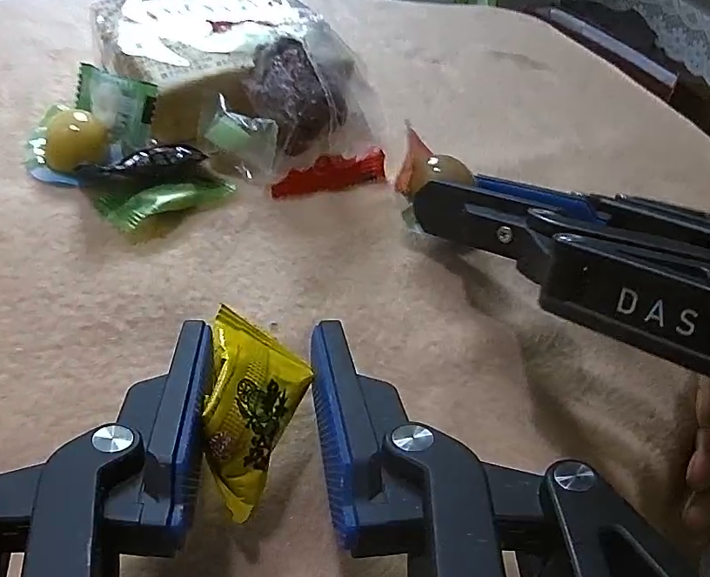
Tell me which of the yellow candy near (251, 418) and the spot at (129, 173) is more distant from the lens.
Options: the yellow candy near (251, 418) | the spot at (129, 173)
the spot at (129, 173)
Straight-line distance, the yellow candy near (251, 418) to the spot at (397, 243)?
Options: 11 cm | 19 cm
11 cm
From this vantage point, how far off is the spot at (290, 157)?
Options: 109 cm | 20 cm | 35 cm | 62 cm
20 cm
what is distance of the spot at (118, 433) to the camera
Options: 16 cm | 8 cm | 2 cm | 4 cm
8 cm
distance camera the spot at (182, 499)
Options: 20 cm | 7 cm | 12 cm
7 cm
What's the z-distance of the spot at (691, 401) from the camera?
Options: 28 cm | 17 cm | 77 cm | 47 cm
17 cm
